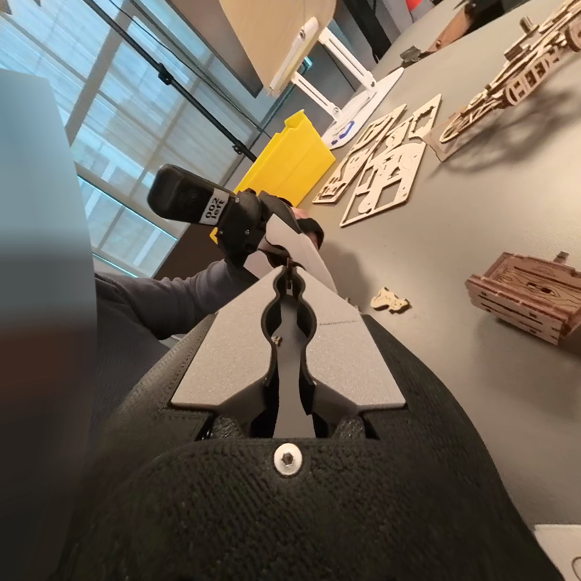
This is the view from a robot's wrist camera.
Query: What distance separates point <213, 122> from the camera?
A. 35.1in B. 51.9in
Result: A
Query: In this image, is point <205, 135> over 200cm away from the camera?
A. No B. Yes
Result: B
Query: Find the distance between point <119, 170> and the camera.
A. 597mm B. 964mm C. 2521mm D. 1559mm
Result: C
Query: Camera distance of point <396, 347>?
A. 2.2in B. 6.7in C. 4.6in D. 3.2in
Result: D
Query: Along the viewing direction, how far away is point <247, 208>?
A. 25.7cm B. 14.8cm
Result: A
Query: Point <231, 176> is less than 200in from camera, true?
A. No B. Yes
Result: B
